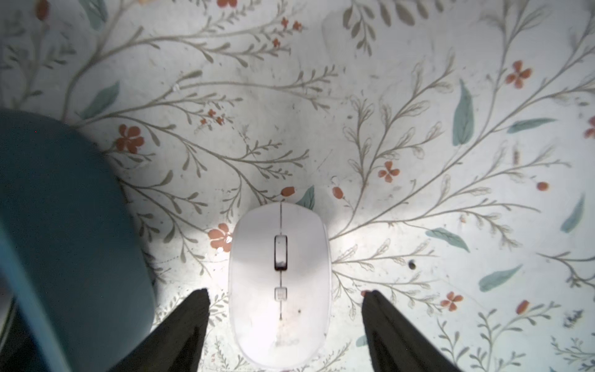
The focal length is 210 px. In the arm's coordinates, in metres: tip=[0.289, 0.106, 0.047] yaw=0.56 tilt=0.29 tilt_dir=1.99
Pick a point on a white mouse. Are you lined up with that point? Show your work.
White mouse: at (279, 257)
Going straight down, the gripper lands at: (288, 279)
Offset right in the image ≈ -0.004 m
Offset up in the image ≈ 0.010 m
Image right, in the arm's axes = (cos(yaw), sin(yaw)) = (cos(0.56), sin(0.56)) = (0.847, 0.531)
Image up, in the arm's axes = (-sin(yaw), cos(yaw)) = (-0.531, 0.847)
Move = offset right × image right + offset up × image up = -0.004 × (0.847, 0.531) + 0.010 × (-0.531, 0.847) = (-0.009, 0.006) m
Target = tip + move = (0.289, 0.106) + (-0.009, 0.006) = (0.280, 0.112) m
Length of the move = √((-0.009)² + 0.006²) = 0.011 m
Lined up (within 0.02 m)? 0.011 < 0.02, so yes
